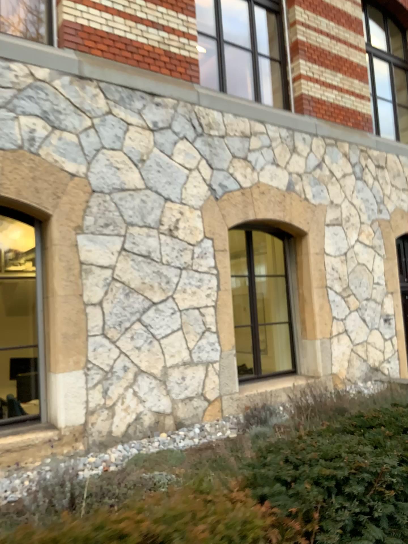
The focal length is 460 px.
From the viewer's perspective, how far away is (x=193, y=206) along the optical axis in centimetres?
488

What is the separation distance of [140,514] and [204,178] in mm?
4115

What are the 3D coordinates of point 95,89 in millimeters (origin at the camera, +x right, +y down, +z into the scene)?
(-1023, -1684, 4340)

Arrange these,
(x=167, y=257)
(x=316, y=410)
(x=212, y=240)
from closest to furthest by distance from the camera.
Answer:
(x=316, y=410)
(x=167, y=257)
(x=212, y=240)

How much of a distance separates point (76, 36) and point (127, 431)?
3746 mm

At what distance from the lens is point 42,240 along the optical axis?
13.7ft

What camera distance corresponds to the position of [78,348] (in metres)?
3.98

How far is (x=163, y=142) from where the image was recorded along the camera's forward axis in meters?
4.74

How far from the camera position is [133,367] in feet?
14.0

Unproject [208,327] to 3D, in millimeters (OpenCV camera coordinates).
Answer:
(55, 648, 4832)

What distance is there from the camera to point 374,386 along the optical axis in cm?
415

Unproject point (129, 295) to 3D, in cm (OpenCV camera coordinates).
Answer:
(-70, 28, 434)

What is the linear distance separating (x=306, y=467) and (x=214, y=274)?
3.57m

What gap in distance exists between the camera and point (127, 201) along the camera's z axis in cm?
441

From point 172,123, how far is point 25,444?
335 centimetres

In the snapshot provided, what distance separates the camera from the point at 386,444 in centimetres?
154

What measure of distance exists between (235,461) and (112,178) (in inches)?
132

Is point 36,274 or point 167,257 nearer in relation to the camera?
point 36,274

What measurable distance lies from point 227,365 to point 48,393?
72.5 inches

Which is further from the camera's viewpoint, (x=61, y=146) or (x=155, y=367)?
(x=155, y=367)

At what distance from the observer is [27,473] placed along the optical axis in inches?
119

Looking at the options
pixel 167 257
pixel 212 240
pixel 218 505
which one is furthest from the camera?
pixel 212 240

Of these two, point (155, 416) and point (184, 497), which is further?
point (155, 416)
